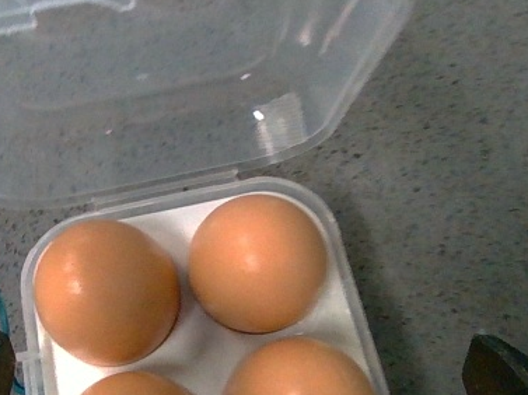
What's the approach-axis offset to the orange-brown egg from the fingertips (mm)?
42
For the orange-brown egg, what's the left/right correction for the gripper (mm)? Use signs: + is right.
-28
